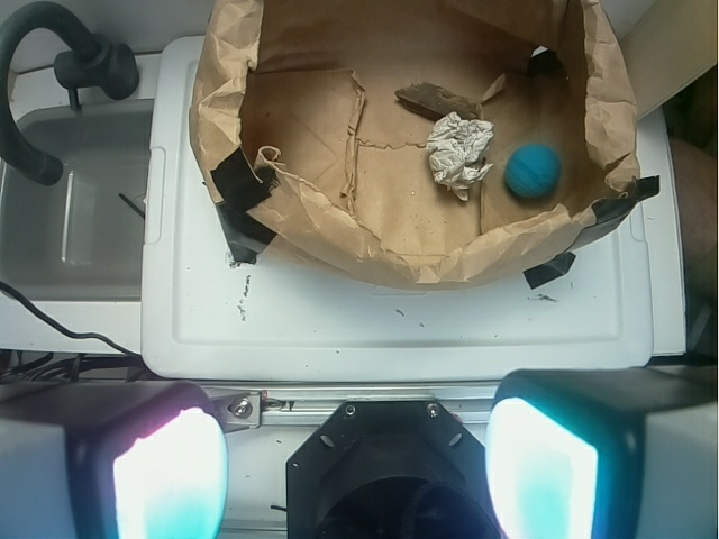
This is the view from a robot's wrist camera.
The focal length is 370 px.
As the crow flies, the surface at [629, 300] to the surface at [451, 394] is sixteen centimetres.
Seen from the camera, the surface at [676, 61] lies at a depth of twenty-three centimetres.
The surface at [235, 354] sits twenty-eight centimetres from the camera.
